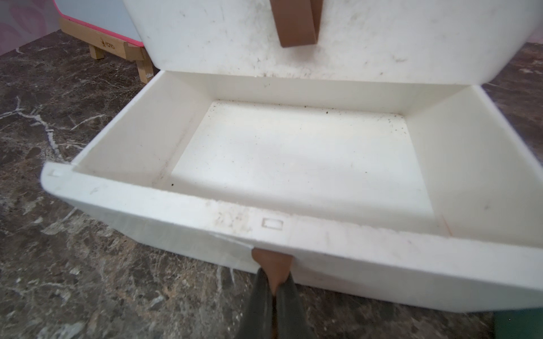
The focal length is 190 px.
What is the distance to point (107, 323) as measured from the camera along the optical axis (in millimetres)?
132

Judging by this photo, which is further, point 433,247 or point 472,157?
point 472,157

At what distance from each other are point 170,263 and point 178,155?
92 millimetres

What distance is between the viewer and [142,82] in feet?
0.98

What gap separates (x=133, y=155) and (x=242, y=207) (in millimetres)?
108

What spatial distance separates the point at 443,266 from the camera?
0.07 meters

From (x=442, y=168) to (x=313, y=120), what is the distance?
114mm

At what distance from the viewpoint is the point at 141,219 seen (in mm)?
93

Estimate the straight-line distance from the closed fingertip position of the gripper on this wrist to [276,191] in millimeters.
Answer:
77

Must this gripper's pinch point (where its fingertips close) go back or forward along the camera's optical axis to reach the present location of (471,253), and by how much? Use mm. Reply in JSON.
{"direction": "back", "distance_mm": 23}

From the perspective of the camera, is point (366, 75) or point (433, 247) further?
point (366, 75)

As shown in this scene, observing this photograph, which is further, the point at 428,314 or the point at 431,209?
the point at 431,209

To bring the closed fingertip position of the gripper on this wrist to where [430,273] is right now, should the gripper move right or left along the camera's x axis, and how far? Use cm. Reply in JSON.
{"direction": "right", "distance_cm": 6.0}

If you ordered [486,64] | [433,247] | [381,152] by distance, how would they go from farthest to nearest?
[381,152]
[486,64]
[433,247]

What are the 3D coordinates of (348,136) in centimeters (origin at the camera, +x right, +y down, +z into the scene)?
(7.9, -3.1, 19.0)

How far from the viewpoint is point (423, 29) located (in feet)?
0.35

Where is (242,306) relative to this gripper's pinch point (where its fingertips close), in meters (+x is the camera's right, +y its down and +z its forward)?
(-0.020, 0.038, 0.038)

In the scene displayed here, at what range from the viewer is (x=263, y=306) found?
0.223 feet

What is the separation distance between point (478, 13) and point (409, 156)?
10.1cm

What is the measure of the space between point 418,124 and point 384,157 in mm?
44

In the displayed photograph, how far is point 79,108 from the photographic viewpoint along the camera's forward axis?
0.27 meters

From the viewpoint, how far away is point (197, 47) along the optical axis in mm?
139

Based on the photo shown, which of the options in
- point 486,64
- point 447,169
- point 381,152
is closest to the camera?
point 486,64

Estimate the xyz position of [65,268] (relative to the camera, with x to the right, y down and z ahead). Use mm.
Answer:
(-165, 74, 153)

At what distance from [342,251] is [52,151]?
33.0cm

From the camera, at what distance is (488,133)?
0.365ft

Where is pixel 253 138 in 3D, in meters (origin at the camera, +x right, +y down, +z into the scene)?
(-0.016, -0.030, 0.197)
